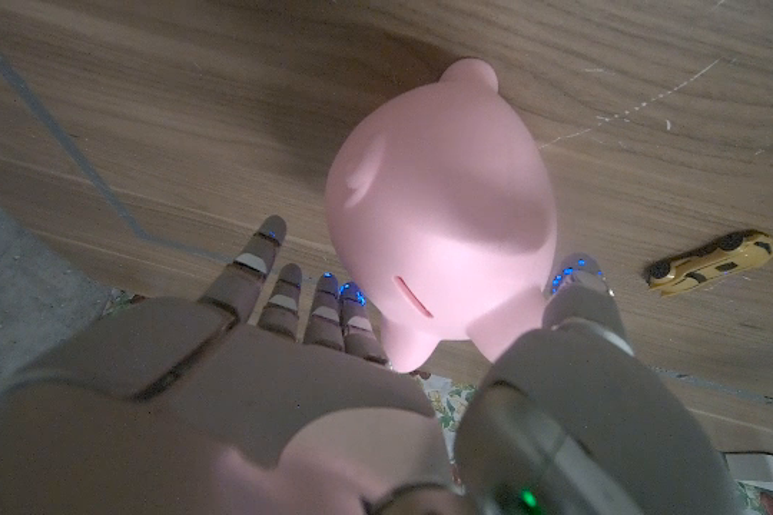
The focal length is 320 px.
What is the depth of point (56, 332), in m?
0.57
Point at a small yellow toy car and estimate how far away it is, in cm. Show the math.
Position in the image: (709, 261)
Edges: (704, 245), (716, 278)
Span in pixels = sqrt((716 - 704)^2 + (278 - 245)^2) = 35 px
Physical span ≈ 2.6 cm
Depth = focal length * physical span / span in pixels = 320 * 2.6 / 35 = 23.8 cm
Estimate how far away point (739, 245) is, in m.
0.22
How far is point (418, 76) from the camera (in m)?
0.18
